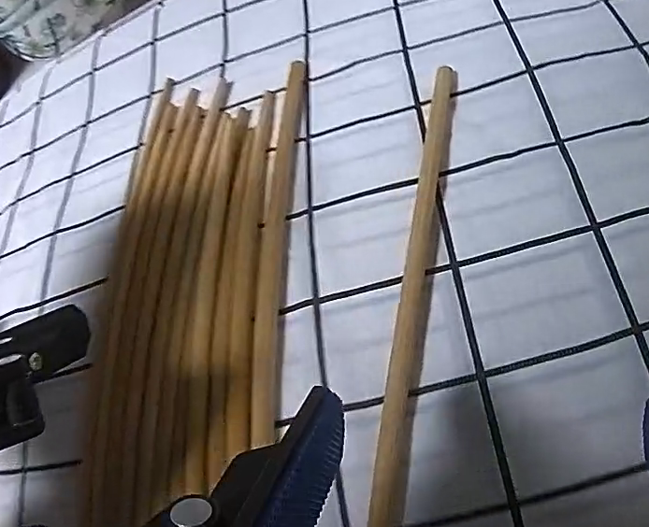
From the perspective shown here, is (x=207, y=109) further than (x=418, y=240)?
Yes

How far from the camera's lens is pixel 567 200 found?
177 millimetres

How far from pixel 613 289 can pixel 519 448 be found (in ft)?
0.18

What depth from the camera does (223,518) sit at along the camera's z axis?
8.2 cm

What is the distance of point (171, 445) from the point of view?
7.22 inches

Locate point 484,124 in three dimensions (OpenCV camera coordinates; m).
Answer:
(0.059, -0.053, 0.207)

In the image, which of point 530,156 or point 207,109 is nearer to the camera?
point 530,156

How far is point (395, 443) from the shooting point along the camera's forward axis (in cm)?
15.7

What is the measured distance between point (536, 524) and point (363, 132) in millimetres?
159

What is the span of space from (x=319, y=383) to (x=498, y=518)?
0.07 m

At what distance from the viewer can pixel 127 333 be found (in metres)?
0.22

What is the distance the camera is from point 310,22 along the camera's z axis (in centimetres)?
28.4

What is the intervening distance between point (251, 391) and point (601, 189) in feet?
0.44

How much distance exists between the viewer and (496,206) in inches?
7.33

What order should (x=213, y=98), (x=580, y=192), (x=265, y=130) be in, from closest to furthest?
(x=580, y=192), (x=265, y=130), (x=213, y=98)

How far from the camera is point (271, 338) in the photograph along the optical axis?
19.0 cm

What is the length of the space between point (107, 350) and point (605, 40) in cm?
23.9

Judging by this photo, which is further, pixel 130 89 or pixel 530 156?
pixel 130 89

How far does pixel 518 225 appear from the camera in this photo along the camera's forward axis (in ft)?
0.59

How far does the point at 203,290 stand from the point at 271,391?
0.166 ft

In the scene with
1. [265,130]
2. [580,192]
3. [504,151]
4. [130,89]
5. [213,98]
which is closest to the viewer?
[580,192]

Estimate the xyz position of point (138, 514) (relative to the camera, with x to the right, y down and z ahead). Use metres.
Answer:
(-0.068, 0.082, 0.177)

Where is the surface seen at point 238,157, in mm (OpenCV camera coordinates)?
(-38, -45, 246)
